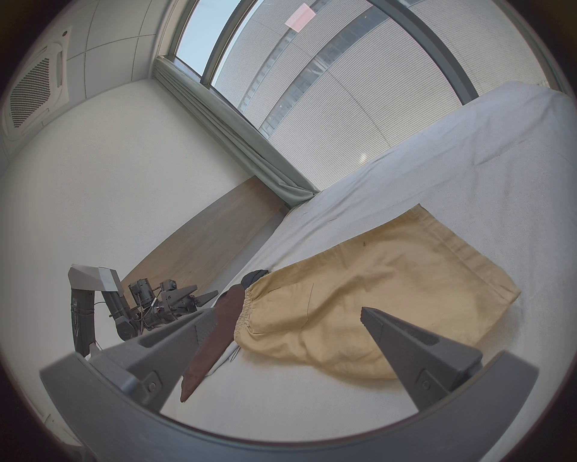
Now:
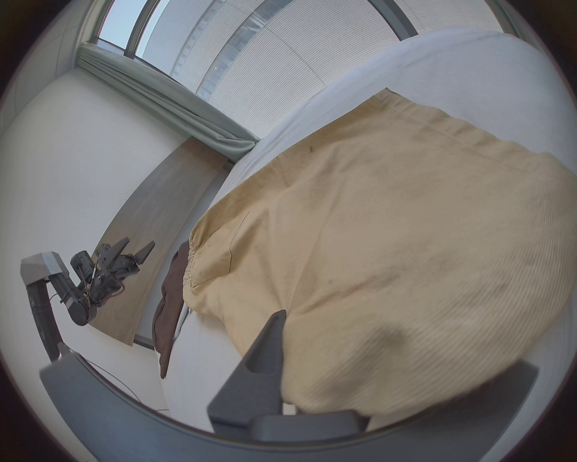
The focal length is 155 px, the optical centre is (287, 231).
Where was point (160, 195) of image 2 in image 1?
[218, 226]
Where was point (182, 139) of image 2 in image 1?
[246, 176]
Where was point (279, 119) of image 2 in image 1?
[339, 174]
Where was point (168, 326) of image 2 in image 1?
[204, 363]
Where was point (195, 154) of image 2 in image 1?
[256, 193]
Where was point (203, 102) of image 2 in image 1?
[271, 147]
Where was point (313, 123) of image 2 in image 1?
[382, 213]
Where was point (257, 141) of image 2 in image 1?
[315, 192]
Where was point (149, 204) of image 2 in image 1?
[206, 232]
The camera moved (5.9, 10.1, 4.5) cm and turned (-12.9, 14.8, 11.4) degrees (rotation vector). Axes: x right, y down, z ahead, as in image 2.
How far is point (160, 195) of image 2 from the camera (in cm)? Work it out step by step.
Same point in image 1: (218, 226)
Lens distortion: too large to triangulate
Estimated depth ≈ 80.9 cm
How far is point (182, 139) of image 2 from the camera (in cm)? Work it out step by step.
Same point in image 1: (246, 176)
Lens distortion: too large to triangulate
Estimated depth ≈ 101.4 cm
